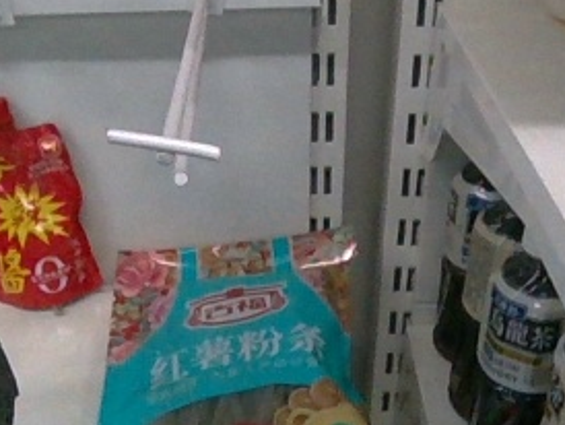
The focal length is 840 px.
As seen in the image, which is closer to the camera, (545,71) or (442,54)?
(545,71)

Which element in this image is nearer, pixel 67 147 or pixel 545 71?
pixel 545 71

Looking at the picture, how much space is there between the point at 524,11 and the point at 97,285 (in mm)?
405

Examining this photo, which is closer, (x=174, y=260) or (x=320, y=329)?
(x=320, y=329)

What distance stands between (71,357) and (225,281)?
133 mm

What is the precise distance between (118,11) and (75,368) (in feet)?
0.88

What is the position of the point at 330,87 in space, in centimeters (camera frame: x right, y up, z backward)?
(3.8, 9.9, -65.4)

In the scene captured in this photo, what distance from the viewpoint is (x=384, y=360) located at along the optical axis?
76.4 centimetres

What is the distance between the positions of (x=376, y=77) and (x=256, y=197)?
5.46 inches

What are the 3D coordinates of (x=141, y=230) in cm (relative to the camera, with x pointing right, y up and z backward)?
(-11.9, -1.5, -69.7)

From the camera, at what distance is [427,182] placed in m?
0.69

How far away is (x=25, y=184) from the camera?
649mm

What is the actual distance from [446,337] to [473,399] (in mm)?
111

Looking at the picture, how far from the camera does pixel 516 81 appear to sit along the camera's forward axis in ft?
1.57

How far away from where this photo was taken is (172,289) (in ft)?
2.20

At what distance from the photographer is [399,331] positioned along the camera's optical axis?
2.503ft

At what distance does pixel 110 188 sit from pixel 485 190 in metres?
0.30

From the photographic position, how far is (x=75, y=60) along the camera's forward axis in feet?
2.02

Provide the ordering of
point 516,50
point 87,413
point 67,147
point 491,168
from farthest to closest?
point 67,147 > point 87,413 > point 516,50 > point 491,168

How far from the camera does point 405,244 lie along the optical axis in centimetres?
72.2

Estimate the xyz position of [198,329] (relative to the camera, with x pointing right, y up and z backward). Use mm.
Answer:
(-62, -85, -608)

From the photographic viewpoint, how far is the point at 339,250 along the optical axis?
690 millimetres

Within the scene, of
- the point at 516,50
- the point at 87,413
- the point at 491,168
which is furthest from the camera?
the point at 87,413
